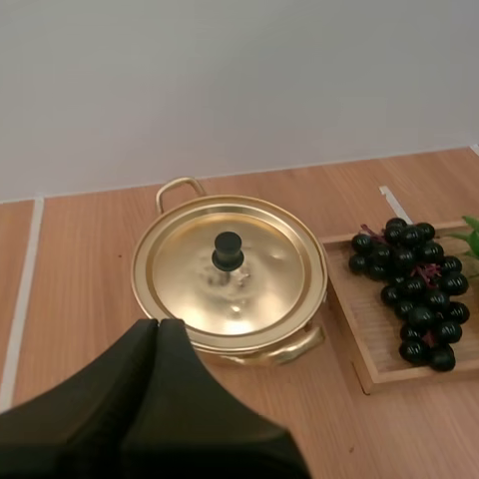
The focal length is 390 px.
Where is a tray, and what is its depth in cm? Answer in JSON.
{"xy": [368, 324], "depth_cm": 36.9}
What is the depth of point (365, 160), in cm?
54.5
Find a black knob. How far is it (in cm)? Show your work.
Pixel: (229, 254)
Endpoints: (223, 233), (230, 270)
Size in the image = sqrt((230 - 223)**2 + (270 - 233)**2) = 38 px
Physical size ~ 3.3 cm
Depth = focal length * physical size / size in the image = 390 * 3.3 / 38 = 33.9 cm
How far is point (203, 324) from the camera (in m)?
0.309
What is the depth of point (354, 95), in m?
0.464
